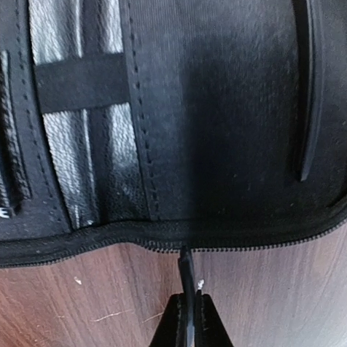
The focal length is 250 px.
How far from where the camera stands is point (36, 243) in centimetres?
8.8

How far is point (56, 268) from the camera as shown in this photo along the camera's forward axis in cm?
10.3

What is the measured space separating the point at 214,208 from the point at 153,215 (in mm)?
24

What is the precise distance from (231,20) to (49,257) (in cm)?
11.1

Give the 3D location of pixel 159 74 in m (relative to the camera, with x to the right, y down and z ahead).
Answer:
(-0.005, -0.032, 0.075)

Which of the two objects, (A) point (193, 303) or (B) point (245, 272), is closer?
(A) point (193, 303)

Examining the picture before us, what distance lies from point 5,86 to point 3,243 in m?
0.063

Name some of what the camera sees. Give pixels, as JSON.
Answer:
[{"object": "thin black stick", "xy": [184, 264]}]

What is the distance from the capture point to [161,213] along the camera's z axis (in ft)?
0.307

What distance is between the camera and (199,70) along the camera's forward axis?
7.6 cm

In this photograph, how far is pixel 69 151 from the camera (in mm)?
80

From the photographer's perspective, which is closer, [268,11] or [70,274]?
[268,11]

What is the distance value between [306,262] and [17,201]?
16.7 cm

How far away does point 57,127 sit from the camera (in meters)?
0.076

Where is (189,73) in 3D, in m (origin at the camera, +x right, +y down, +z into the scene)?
(0.005, -0.033, 0.076)

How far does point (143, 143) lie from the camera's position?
0.273 ft

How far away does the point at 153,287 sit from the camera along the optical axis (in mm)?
119

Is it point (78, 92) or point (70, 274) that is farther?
point (70, 274)
